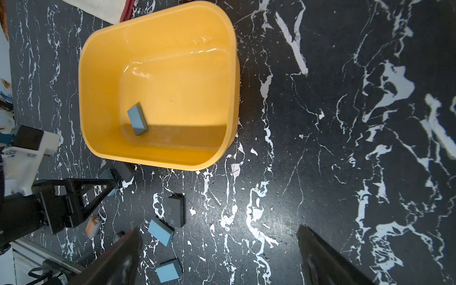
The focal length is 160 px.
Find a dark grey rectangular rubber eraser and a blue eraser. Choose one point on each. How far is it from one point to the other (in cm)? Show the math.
Dark grey rectangular rubber eraser: pixel (135, 112), depth ~ 27.0 cm
Blue eraser: pixel (159, 230), depth ~ 27.0 cm
Gap in the image plane ~ 19.0 cm
Depth gap = 27.0 - 27.0 = 0.0 cm
Straight-line distance = sqrt(gap in the image plane**2 + depth gap**2) = sqrt(19.0**2 + 0.0**2) = 19.0 cm
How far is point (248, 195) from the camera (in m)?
0.220
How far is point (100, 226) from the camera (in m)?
0.345
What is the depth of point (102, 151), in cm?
23.2
